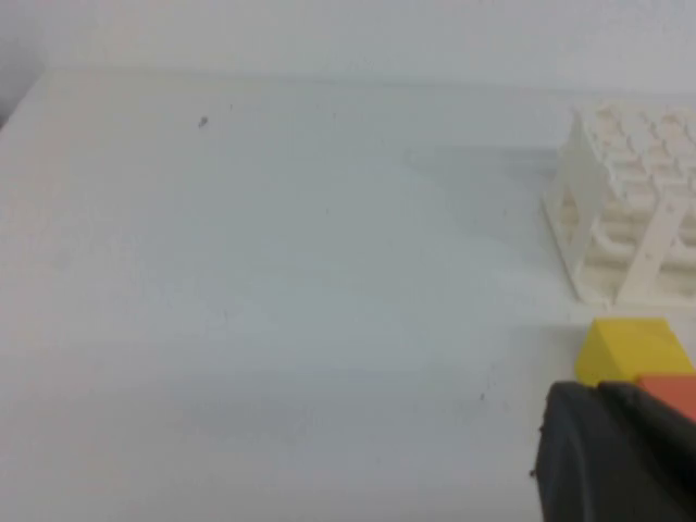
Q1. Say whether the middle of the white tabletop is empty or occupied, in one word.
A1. Empty

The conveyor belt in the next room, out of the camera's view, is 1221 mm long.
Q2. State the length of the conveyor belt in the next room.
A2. 1221 mm

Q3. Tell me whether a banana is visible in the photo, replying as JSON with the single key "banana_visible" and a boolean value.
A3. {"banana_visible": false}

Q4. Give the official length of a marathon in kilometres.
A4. About 42.195 km

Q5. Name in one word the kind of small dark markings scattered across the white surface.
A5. Specks

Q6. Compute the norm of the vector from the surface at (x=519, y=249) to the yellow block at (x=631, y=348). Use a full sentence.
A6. The direct distance between the surface at (x=519, y=249) and the yellow block at (x=631, y=348) works out to 4.7 in.

